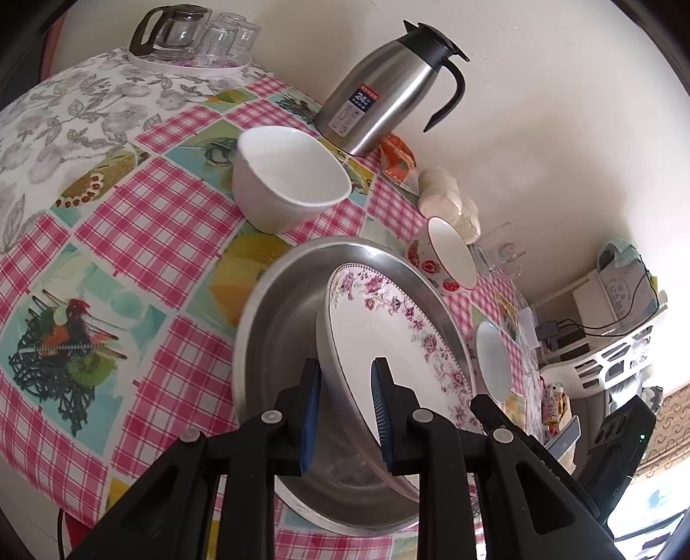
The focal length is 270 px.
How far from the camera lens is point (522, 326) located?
1.969ft

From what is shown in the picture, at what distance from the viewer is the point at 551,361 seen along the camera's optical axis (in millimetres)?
605

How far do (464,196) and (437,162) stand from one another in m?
0.121

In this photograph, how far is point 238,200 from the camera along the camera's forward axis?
0.231 metres

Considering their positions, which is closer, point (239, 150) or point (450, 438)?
point (450, 438)

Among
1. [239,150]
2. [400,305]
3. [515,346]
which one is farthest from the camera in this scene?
[515,346]

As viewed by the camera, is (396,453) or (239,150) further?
(239,150)

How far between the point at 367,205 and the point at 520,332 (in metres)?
0.516

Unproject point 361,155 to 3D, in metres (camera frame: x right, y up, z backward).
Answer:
(0.030, 0.224, -0.446)

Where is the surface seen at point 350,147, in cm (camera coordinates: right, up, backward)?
(1.0, 22.7, -42.1)

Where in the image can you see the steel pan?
(279, 328)

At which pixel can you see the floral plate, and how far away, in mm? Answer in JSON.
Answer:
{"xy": [388, 341], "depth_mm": 226}

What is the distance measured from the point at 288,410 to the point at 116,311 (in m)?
0.153

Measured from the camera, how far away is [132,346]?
0.134m

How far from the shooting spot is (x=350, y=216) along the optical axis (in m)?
0.341

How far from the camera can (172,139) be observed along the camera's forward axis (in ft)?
0.740

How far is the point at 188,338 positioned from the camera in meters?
0.164

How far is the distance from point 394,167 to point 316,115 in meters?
0.169

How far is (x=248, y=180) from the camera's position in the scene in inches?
7.87
